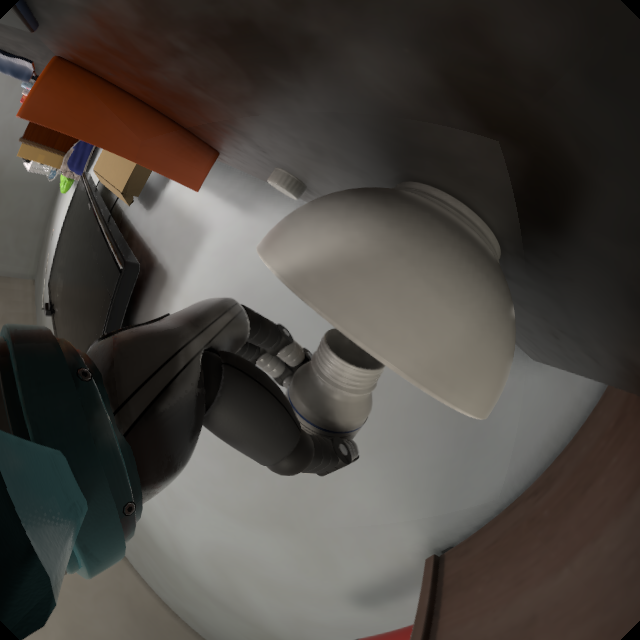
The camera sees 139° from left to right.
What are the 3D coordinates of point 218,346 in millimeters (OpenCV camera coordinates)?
(-37, 10, 92)

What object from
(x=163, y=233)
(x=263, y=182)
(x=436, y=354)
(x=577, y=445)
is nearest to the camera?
(x=436, y=354)

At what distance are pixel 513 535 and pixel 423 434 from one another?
7.87 inches

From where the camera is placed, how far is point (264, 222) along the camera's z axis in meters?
0.425

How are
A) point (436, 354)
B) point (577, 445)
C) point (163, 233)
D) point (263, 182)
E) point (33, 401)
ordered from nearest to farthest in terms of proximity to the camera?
point (33, 401), point (436, 354), point (577, 445), point (263, 182), point (163, 233)

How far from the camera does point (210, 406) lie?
7.6 centimetres

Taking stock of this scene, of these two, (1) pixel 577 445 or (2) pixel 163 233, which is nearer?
(1) pixel 577 445

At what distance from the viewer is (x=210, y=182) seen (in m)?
0.490

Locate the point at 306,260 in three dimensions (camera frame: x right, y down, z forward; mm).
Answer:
(-4, -18, 79)

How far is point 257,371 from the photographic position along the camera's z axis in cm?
8.9

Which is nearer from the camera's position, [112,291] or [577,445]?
[577,445]

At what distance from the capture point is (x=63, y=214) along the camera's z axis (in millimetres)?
1264

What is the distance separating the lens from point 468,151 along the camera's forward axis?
6.1 centimetres

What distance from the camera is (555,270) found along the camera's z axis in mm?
77

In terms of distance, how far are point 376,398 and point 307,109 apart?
332mm

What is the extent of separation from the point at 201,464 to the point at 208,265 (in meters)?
0.424

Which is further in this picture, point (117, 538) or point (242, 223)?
point (242, 223)

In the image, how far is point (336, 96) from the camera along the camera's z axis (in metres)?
0.073

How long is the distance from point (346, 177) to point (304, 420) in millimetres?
157

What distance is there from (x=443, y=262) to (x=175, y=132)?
38.2cm

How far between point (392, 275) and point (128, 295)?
590mm

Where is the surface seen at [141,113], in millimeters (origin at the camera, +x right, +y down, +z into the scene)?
(-219, -253, 200)

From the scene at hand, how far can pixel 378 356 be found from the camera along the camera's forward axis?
0.068 m
